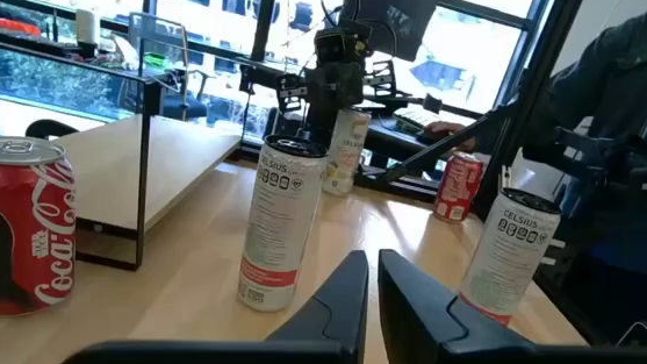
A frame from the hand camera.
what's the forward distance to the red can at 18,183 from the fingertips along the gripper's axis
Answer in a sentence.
That'd be 0.130 meters.
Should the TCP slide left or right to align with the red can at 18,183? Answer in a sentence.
That's left.
